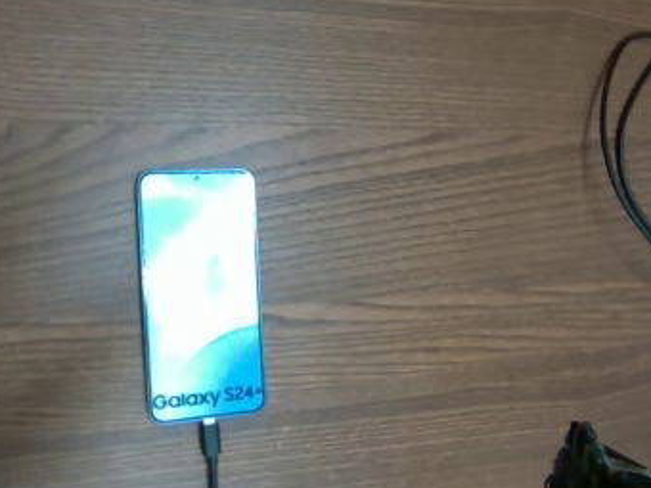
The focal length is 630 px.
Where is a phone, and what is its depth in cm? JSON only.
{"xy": [194, 201], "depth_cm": 39.9}
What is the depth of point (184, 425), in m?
0.401
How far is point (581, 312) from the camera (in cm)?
49.4
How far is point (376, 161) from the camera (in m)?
0.447
